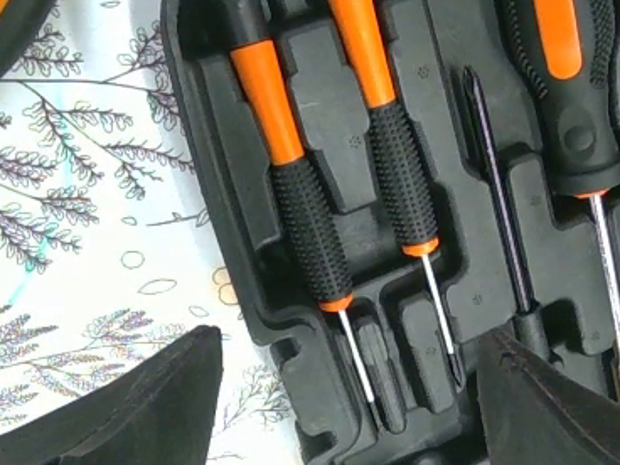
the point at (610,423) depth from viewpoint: 8.6 centimetres
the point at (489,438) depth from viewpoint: 13.3 centimetres
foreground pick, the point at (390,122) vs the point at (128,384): the point at (128,384)
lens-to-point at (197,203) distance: 20.1 centimetres
